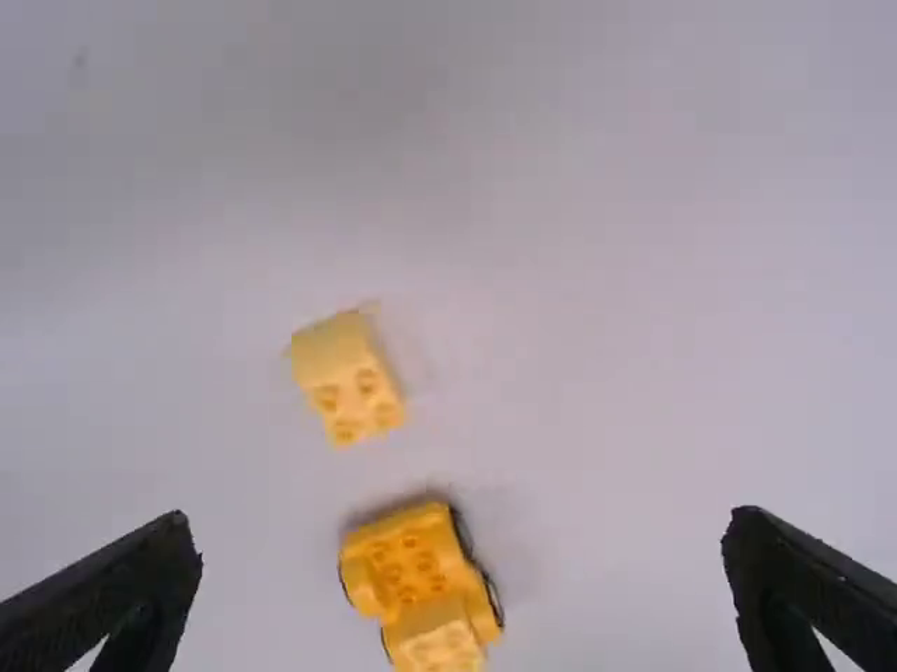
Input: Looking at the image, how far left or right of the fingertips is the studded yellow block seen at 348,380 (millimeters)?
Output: left 43
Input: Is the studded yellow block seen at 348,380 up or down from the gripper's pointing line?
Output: down
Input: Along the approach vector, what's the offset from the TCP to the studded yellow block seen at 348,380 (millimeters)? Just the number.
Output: 109
